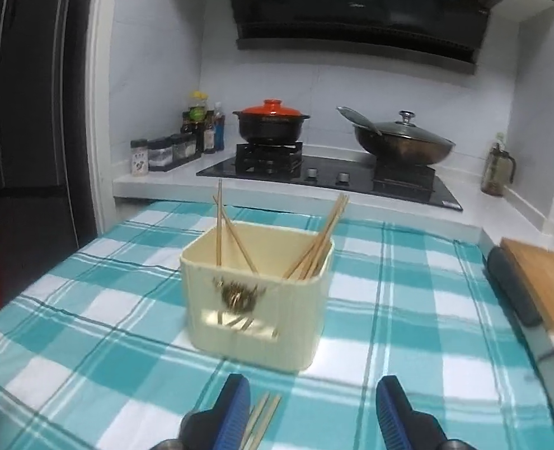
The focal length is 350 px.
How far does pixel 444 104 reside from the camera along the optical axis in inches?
45.29

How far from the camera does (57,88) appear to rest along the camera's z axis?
0.838 m

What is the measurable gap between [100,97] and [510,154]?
1.360m

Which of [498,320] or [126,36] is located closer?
[498,320]

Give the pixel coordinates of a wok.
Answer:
(400, 140)

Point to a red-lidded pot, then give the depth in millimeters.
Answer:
(269,122), 1026 millimeters

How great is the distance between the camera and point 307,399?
0.332m

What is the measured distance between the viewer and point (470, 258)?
67.9 cm

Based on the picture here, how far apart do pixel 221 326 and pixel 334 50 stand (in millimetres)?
1177

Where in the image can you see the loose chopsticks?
(256, 430)

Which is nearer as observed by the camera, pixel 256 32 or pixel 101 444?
pixel 101 444

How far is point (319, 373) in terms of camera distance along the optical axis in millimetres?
368

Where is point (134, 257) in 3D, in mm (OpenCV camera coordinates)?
(-279, 53, 632)

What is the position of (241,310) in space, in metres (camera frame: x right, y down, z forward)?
(-0.038, 0.089, 0.353)

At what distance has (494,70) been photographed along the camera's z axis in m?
1.036

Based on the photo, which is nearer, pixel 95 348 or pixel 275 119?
pixel 95 348

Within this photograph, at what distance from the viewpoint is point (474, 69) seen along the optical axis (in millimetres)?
1010

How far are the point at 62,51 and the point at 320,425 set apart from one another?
1.107 m

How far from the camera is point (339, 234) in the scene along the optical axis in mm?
745

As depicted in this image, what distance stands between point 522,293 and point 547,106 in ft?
2.368
